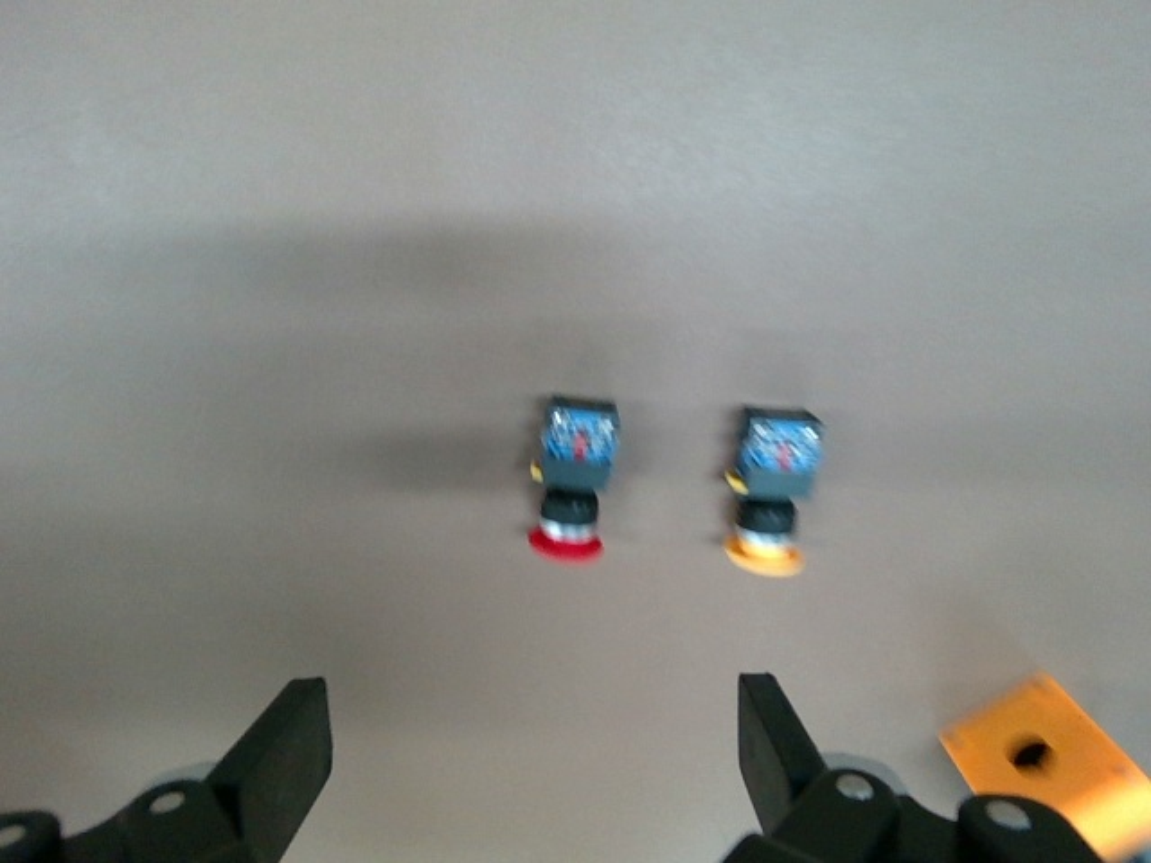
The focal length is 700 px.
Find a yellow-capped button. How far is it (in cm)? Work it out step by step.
Position in the image: (776, 488)
Opposite edges: (755, 572), (781, 409)
Span in the image = sqrt((781 - 755)**2 + (572 - 409)**2) = 165 px
True span ~ 8.0 cm
Distance = focal length * true span / span in the image = 700 * 8.0 / 165 = 33.9 cm
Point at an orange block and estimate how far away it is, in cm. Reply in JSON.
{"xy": [1040, 757], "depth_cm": 35.9}
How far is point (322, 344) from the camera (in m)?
0.339
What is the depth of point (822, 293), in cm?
32.5
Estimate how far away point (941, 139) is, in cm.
30.3
